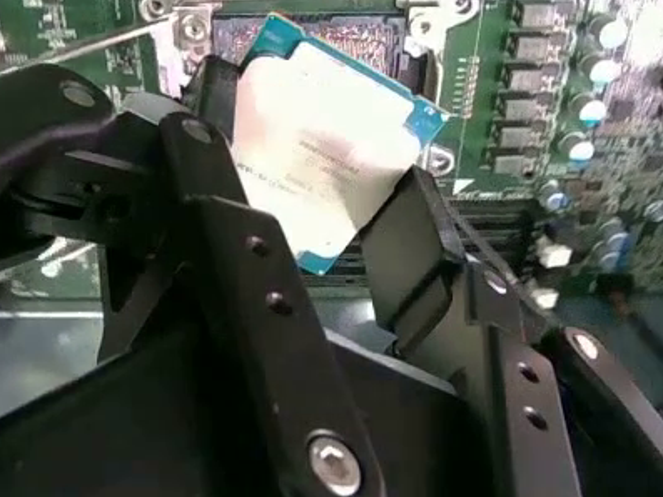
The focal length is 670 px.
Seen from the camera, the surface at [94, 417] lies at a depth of 2.5 inches.
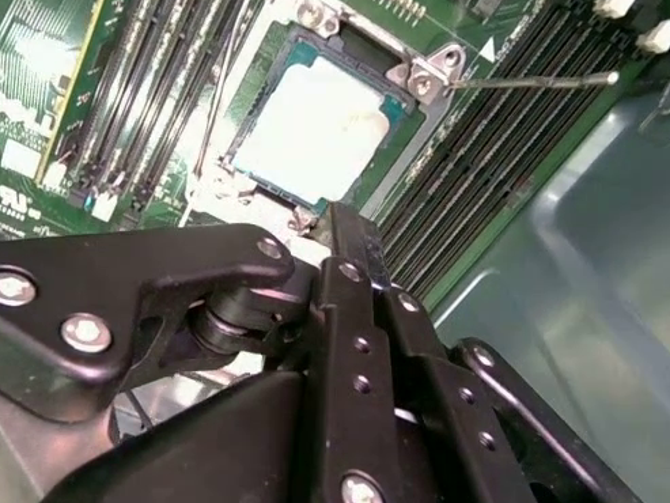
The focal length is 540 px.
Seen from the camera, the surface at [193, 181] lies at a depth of 8.3 inches.
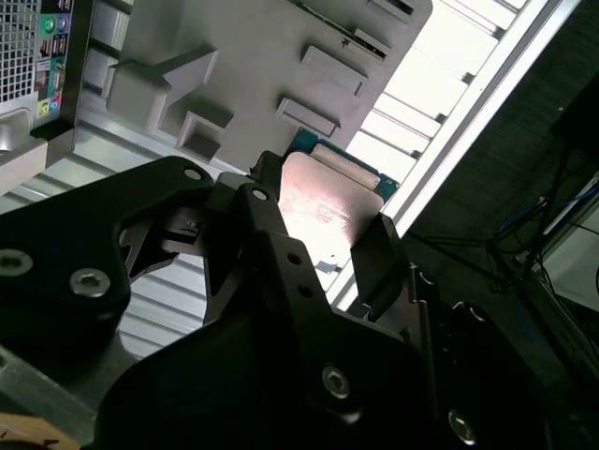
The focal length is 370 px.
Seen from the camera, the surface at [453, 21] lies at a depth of 11.9 inches.
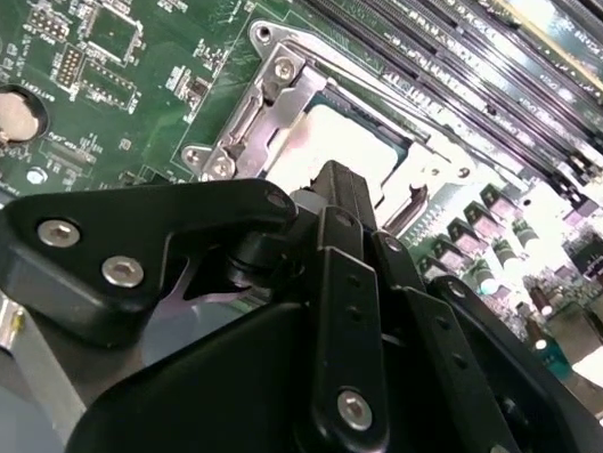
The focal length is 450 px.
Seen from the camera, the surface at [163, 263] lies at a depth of 3.0 inches.
